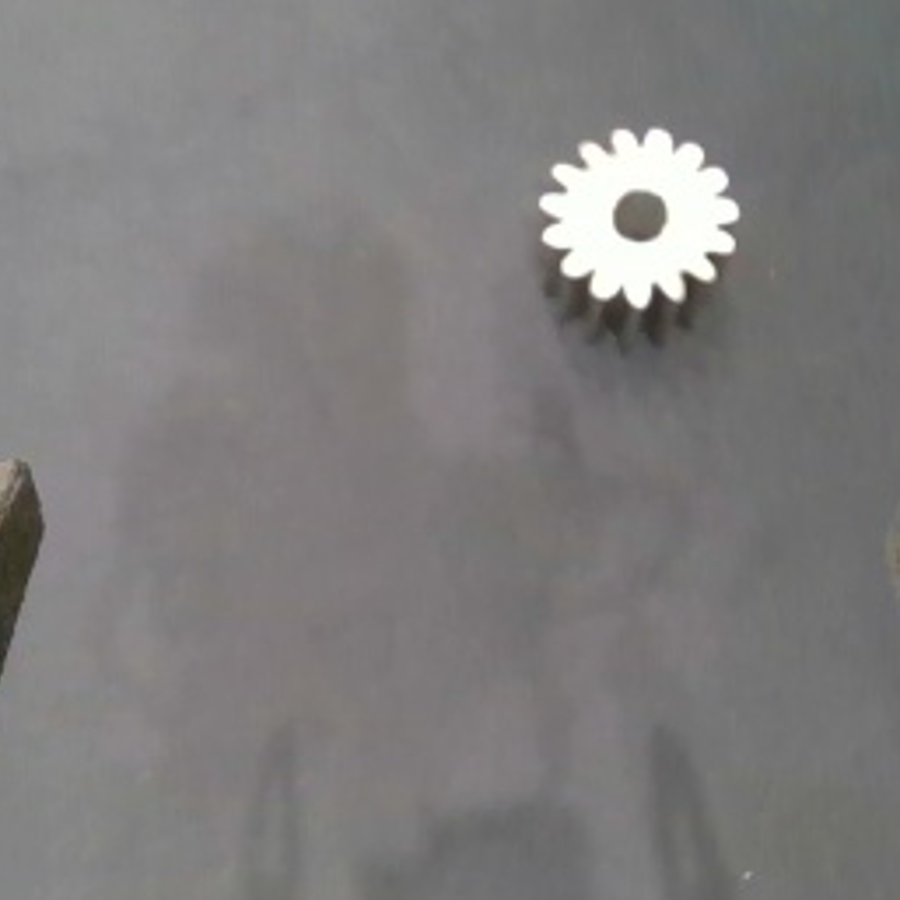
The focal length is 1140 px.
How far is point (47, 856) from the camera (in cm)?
30.9
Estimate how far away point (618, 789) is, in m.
0.302
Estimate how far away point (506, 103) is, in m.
0.345
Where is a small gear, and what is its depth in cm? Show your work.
Location: (639, 211)
Endpoints: (544, 232), (726, 232)
Size in pixels = 726 - 544 = 182 px
True size ≈ 4.7 cm
Distance = focal length · true size / size in pixels = 1140 · 4.7 / 182 = 29.4 cm
